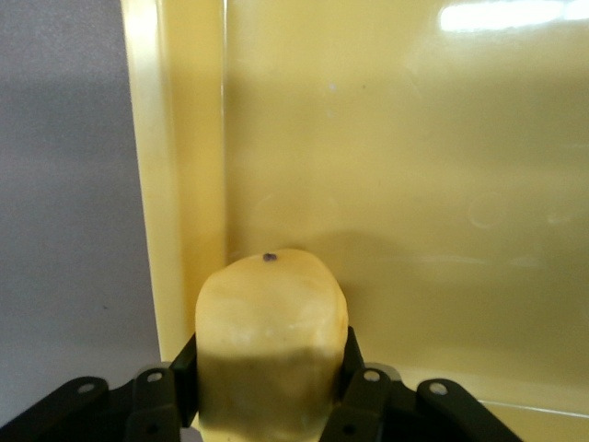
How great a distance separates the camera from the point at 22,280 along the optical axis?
0.203 meters

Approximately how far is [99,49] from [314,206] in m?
0.114

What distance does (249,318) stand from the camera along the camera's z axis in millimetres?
121

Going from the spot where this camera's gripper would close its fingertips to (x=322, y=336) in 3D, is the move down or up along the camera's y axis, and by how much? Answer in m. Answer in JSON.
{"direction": "up", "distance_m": 0.024}

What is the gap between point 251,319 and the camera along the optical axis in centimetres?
12.1

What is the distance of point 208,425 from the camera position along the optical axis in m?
0.130

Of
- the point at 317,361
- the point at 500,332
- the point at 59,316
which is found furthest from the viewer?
the point at 59,316

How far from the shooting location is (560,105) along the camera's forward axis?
0.130 meters

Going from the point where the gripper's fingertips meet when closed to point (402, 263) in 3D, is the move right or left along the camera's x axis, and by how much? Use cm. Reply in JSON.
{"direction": "right", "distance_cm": 5.9}

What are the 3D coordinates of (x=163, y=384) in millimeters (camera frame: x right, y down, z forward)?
(-42, 50, 111)

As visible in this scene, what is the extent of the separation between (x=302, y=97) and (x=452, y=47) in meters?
0.058

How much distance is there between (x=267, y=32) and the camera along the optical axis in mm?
134

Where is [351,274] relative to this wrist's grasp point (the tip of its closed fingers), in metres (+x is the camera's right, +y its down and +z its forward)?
(0.036, -0.038, 0.007)

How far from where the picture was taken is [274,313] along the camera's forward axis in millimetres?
122

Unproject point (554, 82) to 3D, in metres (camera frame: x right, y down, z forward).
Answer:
(0.093, -0.051, 0.128)

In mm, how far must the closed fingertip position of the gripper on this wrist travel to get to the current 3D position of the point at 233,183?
83

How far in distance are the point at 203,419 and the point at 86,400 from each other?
0.145 ft

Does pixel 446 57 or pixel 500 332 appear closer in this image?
pixel 446 57

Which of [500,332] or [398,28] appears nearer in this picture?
[398,28]

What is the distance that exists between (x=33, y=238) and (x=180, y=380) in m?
0.131

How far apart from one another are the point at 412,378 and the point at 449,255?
74mm

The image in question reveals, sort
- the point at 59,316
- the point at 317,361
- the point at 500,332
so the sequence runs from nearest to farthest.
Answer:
the point at 317,361 → the point at 500,332 → the point at 59,316

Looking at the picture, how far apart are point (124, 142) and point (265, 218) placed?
0.246 feet

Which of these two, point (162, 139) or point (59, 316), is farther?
point (59, 316)

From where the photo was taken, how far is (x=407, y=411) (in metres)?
0.104

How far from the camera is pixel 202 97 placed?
14.5 cm

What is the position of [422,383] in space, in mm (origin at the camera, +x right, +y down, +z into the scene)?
(39, 49, 109)
